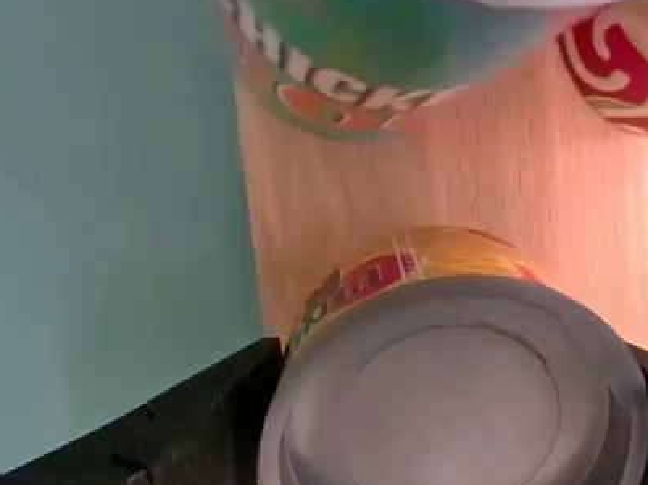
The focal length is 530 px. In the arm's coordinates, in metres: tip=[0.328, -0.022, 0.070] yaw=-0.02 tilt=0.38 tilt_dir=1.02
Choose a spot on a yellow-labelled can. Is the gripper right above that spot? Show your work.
Yellow-labelled can: at (452, 426)
Going straight down, the gripper lands at: (454, 370)
Offset right in the image ≈ -0.004 m
Offset up in the image ≈ -0.008 m
Image right, in the arm's axes = (cos(yaw), sin(yaw)) = (cos(-0.02), sin(-0.02)) = (1.000, -0.020)
Image up, in the arm's axes = (-sin(yaw), cos(yaw)) = (0.020, 1.000)
Move = offset right × image right + offset up × image up = -0.004 × (1.000, -0.020) + (-0.008) × (0.020, 1.000) = (-0.004, -0.008) m
Target = tip + move = (0.328, -0.022) + (-0.004, -0.008) = (0.324, -0.030) m
Distance to move = √((-0.004)² + (-0.008)²) = 0.009 m
Lined up (within 0.02 m)? 0.009 < 0.02, so yes
